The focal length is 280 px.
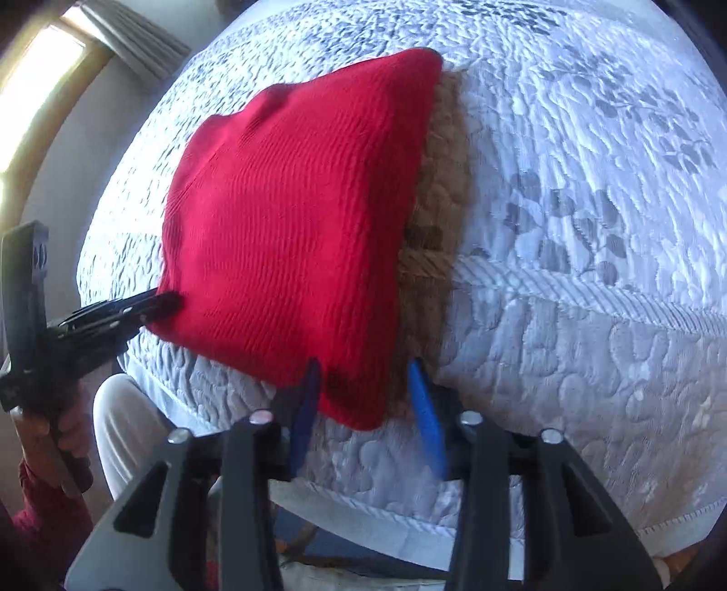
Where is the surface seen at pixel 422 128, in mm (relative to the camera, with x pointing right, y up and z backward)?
(39, 115, -160)

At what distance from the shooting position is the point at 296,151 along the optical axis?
5.78 inches

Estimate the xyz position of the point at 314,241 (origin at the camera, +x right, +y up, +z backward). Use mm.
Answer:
(-26, 30, -140)

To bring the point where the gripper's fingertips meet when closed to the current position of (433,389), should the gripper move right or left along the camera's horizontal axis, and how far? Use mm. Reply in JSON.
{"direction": "right", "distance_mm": 24}

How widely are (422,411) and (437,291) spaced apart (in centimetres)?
7.6

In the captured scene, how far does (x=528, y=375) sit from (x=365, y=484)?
0.115 meters

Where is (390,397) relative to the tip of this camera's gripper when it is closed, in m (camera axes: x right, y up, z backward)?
(0.013, -0.019, -0.021)

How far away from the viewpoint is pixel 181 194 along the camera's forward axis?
201 mm

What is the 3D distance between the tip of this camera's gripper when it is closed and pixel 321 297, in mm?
44

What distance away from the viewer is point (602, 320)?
0.364 feet

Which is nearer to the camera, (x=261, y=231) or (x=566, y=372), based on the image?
(x=566, y=372)

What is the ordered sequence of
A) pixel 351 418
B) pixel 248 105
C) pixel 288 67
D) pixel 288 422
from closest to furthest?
1. pixel 288 422
2. pixel 351 418
3. pixel 248 105
4. pixel 288 67

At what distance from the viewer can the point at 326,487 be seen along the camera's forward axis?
0.504ft

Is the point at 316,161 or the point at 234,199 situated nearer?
the point at 316,161

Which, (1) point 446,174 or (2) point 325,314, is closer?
(2) point 325,314

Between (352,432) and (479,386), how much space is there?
0.257 feet

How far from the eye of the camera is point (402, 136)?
14.2 centimetres

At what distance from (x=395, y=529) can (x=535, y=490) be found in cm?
13.6

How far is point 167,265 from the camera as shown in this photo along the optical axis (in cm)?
20.2

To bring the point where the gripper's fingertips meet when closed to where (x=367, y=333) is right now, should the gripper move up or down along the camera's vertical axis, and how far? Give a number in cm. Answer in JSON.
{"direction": "up", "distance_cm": 2.0}

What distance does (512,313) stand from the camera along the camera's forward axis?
0.134 metres

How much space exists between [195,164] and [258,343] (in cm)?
19.5

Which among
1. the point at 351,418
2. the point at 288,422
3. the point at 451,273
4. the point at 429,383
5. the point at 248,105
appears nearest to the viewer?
the point at 288,422

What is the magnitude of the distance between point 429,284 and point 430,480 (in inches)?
4.48

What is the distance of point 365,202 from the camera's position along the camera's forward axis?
0.421 ft

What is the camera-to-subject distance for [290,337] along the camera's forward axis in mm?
142

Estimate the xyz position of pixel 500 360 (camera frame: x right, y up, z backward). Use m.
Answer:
(0.071, -0.032, -0.131)
